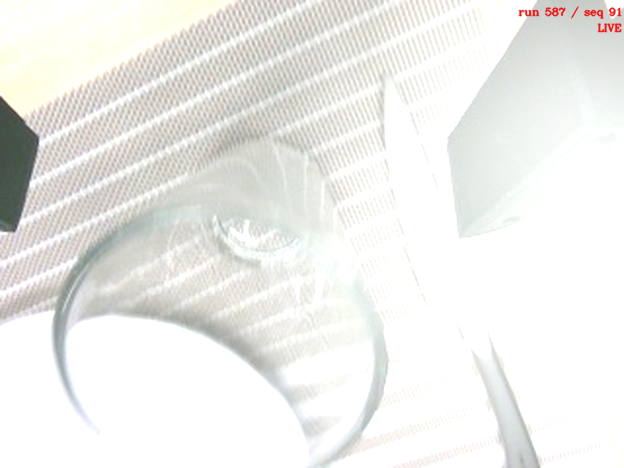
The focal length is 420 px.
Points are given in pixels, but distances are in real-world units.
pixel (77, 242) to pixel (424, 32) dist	0.170 metres
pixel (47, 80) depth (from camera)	0.162 metres
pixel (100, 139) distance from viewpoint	0.170 metres
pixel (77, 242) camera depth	0.183 metres
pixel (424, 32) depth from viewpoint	0.163 metres
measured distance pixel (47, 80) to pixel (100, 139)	0.030 metres
